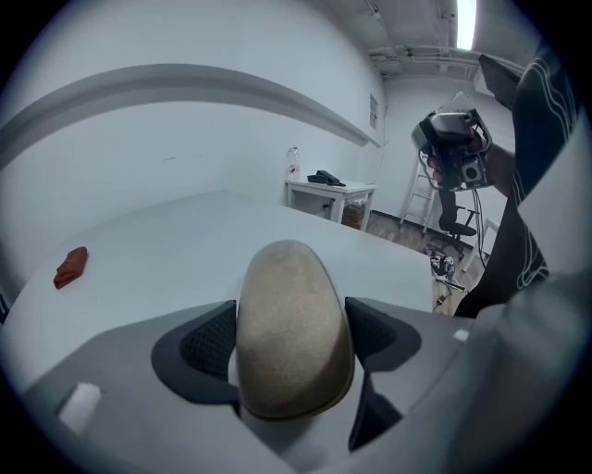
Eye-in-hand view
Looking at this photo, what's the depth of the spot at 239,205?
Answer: ~49.6cm
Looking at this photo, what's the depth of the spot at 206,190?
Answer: ~78.7cm
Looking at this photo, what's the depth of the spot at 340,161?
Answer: ~170.0cm
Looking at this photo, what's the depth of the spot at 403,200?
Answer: ~238.5cm
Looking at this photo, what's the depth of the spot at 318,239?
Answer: ~28.8cm
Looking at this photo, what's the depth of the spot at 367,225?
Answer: ~229.9cm
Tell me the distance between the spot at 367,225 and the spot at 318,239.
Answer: ~236.8cm
